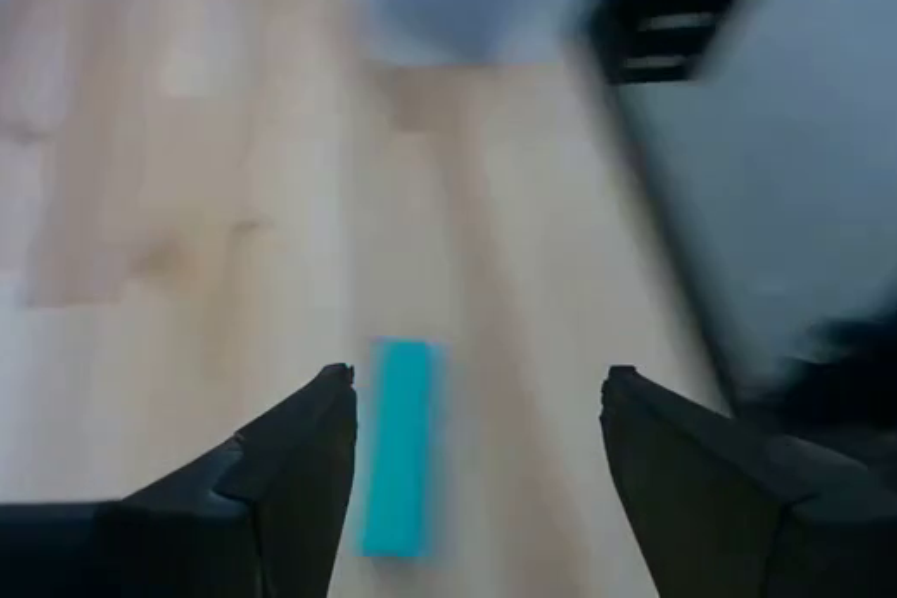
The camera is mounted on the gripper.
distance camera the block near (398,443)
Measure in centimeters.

20.7

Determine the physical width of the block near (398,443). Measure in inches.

0.8

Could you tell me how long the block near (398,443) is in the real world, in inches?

3.1

